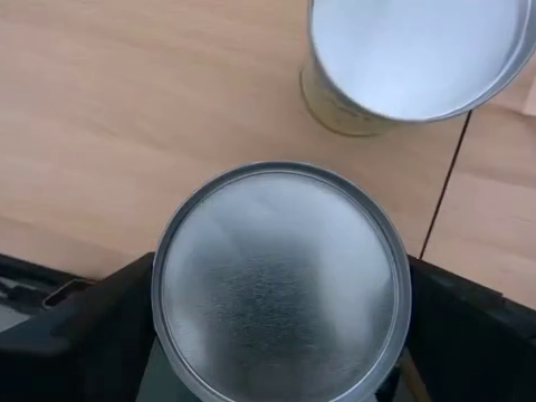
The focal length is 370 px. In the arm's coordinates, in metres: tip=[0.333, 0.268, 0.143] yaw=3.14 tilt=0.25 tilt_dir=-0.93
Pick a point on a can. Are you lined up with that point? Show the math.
Can: pixel (283, 277)
Where the gripper would land: (279, 265)
Offset right in the image ~ 0.002 m
Offset up in the image ~ 0.001 m
Image right, in the arm's axes = (cos(yaw), sin(yaw)) = (cos(3.14), sin(3.14)) = (-1.000, 0.002)
Image up, in the arm's axes = (-sin(yaw), cos(yaw)) = (-0.002, -1.000)
Move = offset right * image right + offset up * image up = 0.002 * (-1.000, 0.002) + 0.001 * (-0.002, -1.000) = (-0.002, -0.001) m
Goal = tip + move = (0.333, 0.268) + (-0.002, -0.001) = (0.331, 0.267) m
Length of the move = sqrt((-0.002)**2 + (-0.001)**2) = 0.002 m
Lined up (within 0.02 m)? 0.002 < 0.02, so yes
